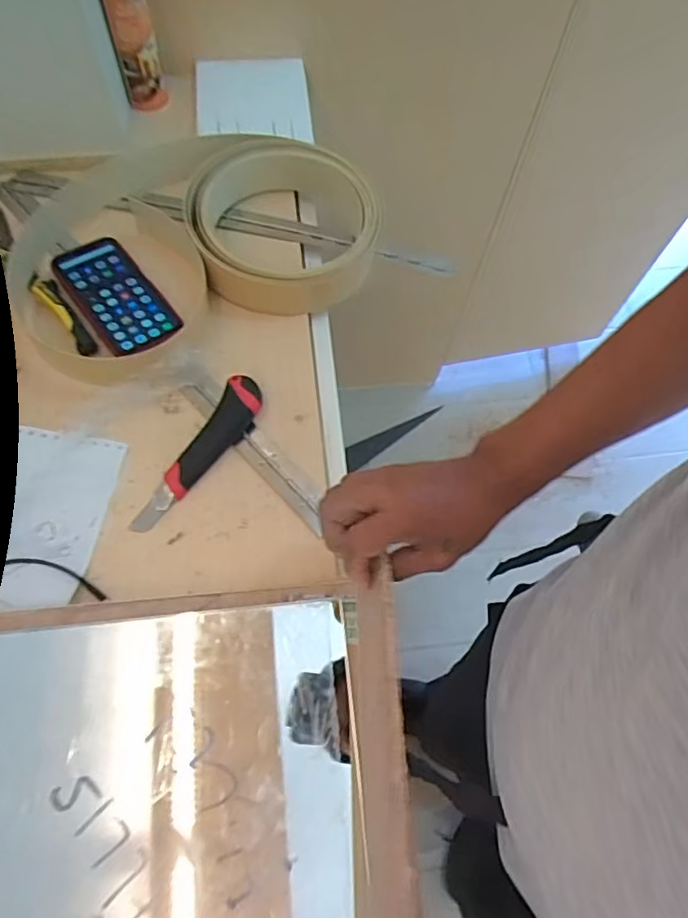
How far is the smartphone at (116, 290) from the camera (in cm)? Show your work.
Edges: (73, 248), (154, 347)
Actual size across the view ≈ 13.9 cm
Apparent size = √((154 − 73)² + (347 − 248)²) = 128 px
Focal length ≈ 590 px
Depth = focal length × actual size ÷ apparent size = 590 × 13.9 ÷ 128 = 64.1 cm
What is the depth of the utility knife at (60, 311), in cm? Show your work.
Edges: (33, 276), (95, 356)
Actual size across the view ≈ 10.6 cm
Apparent size = √((95 − 33)² + (356 − 276)²) = 101 px
Depth = focal length × actual size ÷ apparent size = 590 × 10.6 ÷ 101 = 61.9 cm
